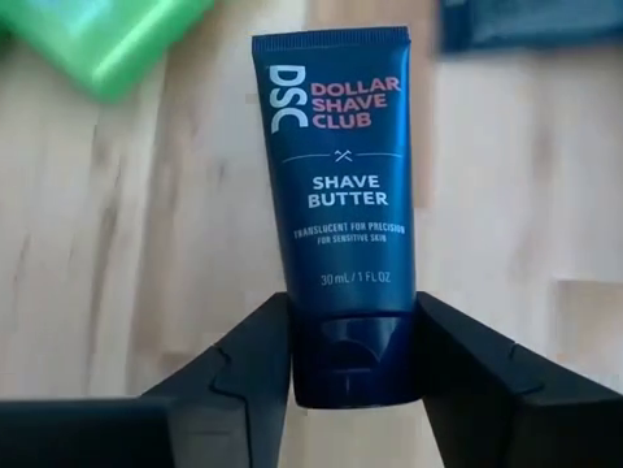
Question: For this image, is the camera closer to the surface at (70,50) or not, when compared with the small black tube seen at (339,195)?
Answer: No.

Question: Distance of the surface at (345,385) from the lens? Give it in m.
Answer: 0.082m.

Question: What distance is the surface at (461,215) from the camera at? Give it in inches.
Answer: 5.4in.

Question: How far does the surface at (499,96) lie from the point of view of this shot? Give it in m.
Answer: 0.144m.

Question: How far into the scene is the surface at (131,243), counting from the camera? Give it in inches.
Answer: 5.0in.

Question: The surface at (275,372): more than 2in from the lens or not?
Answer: Yes.

